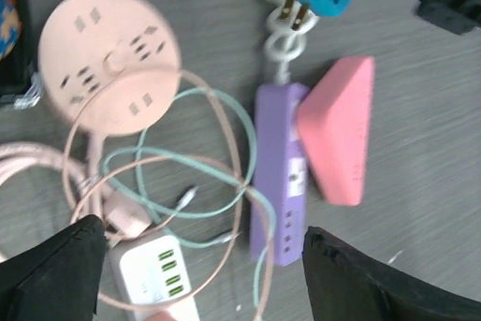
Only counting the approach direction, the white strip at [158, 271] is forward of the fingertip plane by 67 millimetres.
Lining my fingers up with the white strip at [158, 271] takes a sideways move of 39 millimetres left.
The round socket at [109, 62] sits 179 millimetres from the gripper's fingertips.
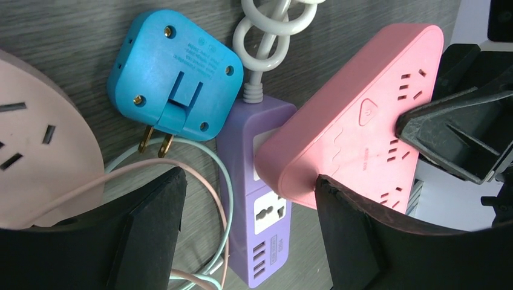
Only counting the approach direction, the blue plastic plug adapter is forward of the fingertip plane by 28 millimetres.
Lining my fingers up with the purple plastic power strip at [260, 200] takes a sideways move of 6 millimetres right.
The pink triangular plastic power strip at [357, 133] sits 67 millimetres from the gripper's fingertips.
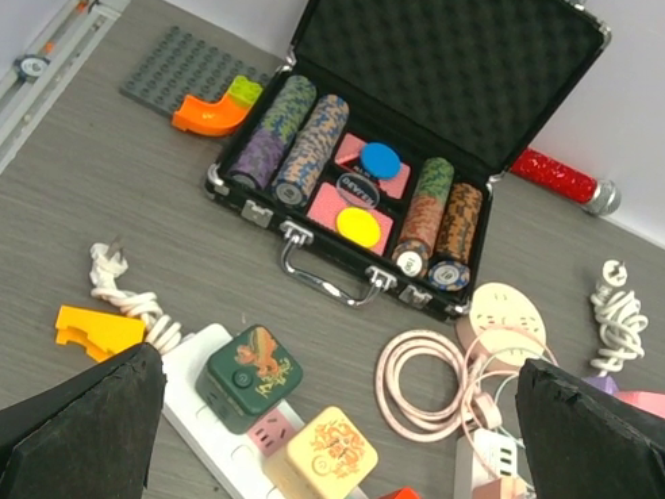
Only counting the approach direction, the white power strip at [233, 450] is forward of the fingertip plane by 118 millimetres.
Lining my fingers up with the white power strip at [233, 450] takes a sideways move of 90 millimetres left.
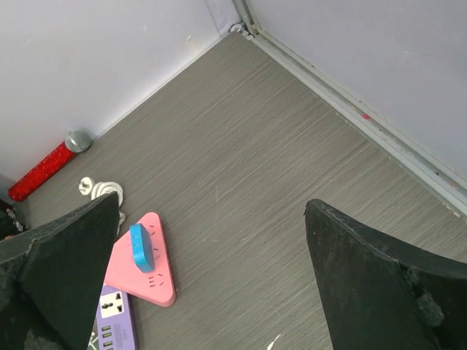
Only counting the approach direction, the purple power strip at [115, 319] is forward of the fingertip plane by 54 millimetres.
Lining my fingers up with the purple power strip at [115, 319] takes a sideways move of 151 millimetres left.
